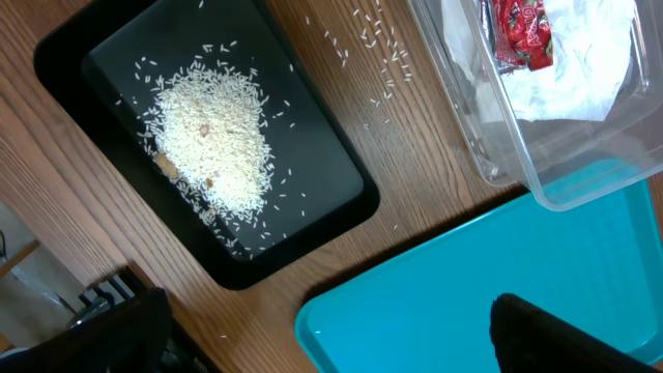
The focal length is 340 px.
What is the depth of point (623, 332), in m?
0.429
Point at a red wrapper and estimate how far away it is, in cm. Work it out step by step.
Position in the image: (523, 35)
Opposite edges: (496, 35), (550, 33)
Size in the image = √((550 − 496)² + (35 − 33)²) = 54 px
Real size ≈ 4.5 cm
Depth = focal length × real size ÷ size in the image = 340 × 4.5 ÷ 54 = 28.3 cm
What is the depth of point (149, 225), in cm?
35.4
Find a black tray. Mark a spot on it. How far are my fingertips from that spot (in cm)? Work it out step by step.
Where the fingertips would meet: at (330, 306), depth ≈ 9.5 cm
Black tray: at (120, 30), depth ≈ 29.3 cm
Ahead = object depth − fingertip depth = 29.3 − 9.5 = 19.8 cm
Right of the fingertips ≈ -18.6 cm
Down from the fingertips ≈ -17.1 cm
Total distance = √(ahead² + right² + down²) = √(19.8² + (-18.6)² + (-17.1)²) = 32.1 cm
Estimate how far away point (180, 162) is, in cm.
33.1
